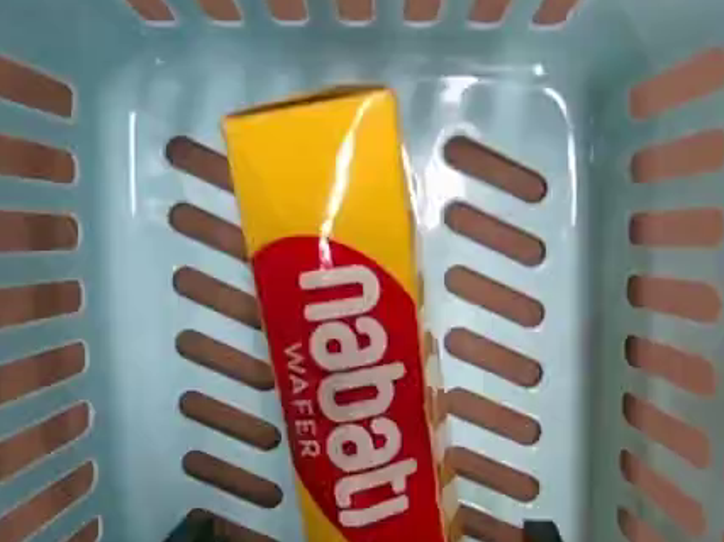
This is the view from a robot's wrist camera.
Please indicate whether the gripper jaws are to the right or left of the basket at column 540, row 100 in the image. left
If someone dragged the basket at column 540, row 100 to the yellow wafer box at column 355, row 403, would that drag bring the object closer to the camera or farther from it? closer
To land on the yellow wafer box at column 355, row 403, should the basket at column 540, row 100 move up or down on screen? down
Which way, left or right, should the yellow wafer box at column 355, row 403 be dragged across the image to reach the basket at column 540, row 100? right
